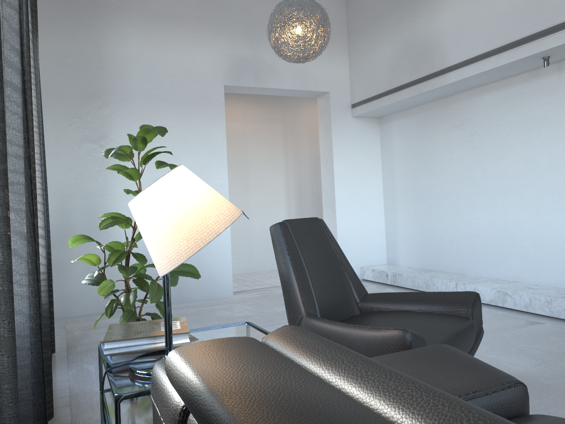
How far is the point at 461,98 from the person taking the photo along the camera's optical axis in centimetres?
466

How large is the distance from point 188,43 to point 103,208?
1.85 m

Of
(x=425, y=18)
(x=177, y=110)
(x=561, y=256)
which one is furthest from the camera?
(x=177, y=110)

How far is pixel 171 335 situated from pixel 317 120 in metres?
6.10

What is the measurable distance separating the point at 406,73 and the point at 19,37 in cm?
423

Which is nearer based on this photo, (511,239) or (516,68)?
(516,68)

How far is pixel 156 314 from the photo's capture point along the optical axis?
244cm

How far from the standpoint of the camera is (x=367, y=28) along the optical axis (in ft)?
17.6

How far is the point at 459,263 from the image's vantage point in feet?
15.6

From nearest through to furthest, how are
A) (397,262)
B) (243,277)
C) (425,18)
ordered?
(425,18)
(397,262)
(243,277)

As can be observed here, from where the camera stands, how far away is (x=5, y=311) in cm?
67

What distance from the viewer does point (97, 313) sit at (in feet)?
14.5

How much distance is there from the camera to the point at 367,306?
237 centimetres

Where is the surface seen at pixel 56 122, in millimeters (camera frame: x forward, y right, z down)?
(4383, -2031, -623)

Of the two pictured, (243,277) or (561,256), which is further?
(243,277)

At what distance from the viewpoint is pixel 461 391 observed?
3.94 ft

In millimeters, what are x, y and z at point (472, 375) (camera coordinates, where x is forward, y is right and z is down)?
(1280, 498, 480)

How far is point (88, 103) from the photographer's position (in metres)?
4.50

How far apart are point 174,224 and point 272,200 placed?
5585 millimetres

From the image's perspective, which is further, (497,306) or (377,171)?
(377,171)

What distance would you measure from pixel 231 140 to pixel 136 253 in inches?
179

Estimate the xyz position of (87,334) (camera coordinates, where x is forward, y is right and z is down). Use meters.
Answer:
(3.64, -1.45, 1.06)

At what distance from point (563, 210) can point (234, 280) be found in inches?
147
